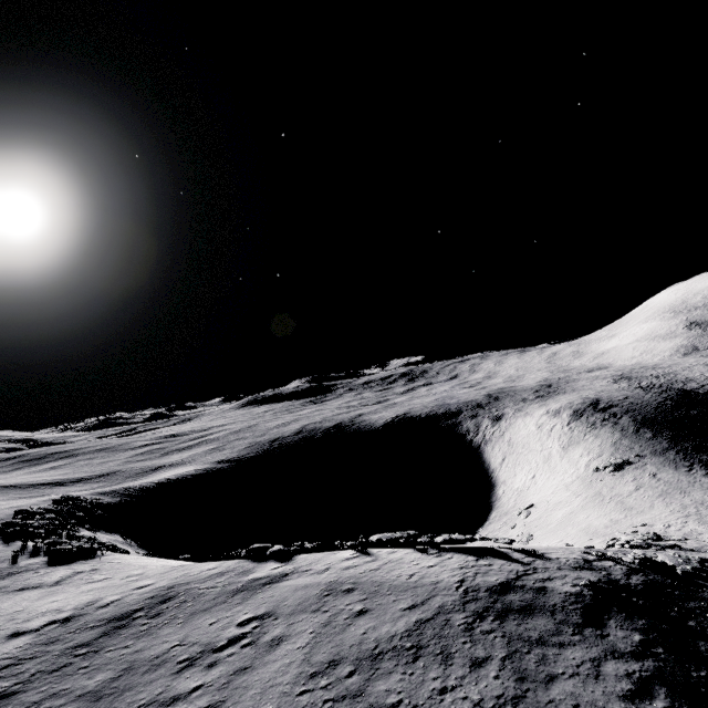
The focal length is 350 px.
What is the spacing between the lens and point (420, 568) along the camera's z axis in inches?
621

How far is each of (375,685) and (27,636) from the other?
1521cm

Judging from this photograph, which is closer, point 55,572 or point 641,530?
point 55,572

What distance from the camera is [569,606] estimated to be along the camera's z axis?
12609mm

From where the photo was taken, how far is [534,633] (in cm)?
1127

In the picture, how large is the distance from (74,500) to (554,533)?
64.6 m

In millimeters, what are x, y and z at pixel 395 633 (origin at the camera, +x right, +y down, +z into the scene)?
(1369, 9216, 11680)

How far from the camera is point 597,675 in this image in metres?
9.67

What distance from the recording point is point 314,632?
12.1 meters

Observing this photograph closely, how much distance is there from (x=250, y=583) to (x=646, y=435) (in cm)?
6545

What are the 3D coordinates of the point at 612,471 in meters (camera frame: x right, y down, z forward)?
(38.10, 17.38, 52.22)

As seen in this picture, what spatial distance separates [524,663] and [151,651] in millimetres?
12417

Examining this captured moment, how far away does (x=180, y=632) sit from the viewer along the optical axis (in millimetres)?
13328

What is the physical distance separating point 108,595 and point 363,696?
14566 mm

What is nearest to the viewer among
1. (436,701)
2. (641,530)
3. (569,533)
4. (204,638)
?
(436,701)

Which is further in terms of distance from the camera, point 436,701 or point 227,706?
point 227,706

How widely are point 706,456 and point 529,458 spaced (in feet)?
83.2

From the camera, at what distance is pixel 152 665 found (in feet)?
38.7

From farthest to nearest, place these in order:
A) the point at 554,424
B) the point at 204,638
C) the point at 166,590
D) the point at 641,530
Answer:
the point at 554,424 → the point at 641,530 → the point at 166,590 → the point at 204,638

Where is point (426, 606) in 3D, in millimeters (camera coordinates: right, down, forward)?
(2629, 9171, 12844)

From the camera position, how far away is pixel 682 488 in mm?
43219

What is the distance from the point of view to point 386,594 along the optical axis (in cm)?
1380

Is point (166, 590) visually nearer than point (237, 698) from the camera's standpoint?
No
